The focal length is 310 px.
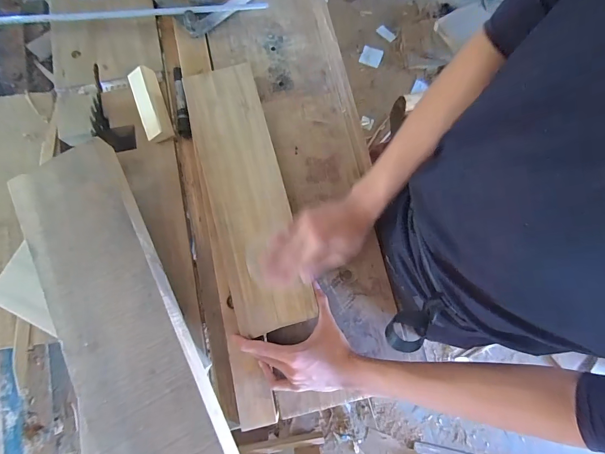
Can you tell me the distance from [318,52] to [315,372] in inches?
21.05

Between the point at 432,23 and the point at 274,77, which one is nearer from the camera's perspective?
the point at 274,77

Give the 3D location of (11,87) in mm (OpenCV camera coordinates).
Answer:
(-644, -309, 686)

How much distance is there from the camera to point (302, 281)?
0.43 metres

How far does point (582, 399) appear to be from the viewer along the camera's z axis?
303 millimetres

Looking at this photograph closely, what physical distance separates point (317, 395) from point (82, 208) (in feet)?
1.38

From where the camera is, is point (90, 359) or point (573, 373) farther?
point (90, 359)

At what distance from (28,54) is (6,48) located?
3.5 centimetres

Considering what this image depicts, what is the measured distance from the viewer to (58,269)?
409 millimetres

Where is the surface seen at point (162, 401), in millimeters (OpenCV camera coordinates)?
(-170, 212, 375)

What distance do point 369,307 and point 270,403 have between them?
202mm

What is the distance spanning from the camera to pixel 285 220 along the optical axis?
1.492 ft

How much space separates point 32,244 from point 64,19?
16.45 inches

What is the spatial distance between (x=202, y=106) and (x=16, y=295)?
0.39m

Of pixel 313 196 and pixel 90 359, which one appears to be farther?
pixel 313 196

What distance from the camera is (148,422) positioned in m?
0.37

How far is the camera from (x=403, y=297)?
46.9cm

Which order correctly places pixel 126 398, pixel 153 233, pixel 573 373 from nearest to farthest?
pixel 573 373 < pixel 126 398 < pixel 153 233

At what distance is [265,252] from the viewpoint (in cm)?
44.3

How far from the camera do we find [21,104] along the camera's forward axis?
0.57m

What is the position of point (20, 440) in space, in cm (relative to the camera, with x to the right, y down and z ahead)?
(-49.6, 37.5, 54.4)

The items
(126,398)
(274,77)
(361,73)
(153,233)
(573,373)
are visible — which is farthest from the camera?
(361,73)

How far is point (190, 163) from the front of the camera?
0.53 metres
